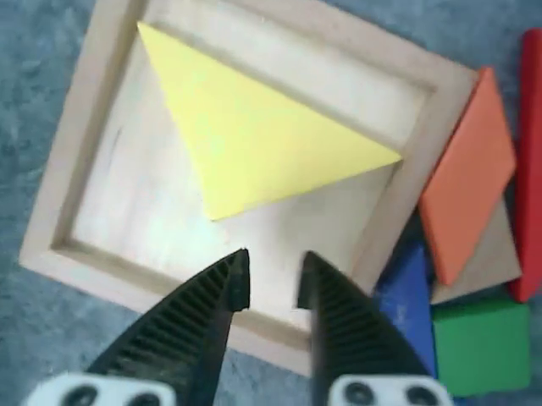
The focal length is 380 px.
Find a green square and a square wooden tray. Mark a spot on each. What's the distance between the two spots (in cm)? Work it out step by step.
Green square: pixel (483, 347), depth ≈ 14.8 cm
Square wooden tray: pixel (79, 144), depth ≈ 14.0 cm
Difference across the image ≈ 16.9 cm
Depth difference = 14.8 - 14.0 = 0.8 cm
Straight-line distance = sqrt(difference across the image^2 + depth difference^2) = sqrt(16.9^2 + 0.8^2) = 16.9 cm
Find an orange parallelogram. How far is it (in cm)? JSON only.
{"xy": [466, 187], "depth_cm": 13.3}
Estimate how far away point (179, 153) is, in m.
0.145
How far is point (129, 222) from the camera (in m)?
0.150
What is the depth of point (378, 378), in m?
0.074
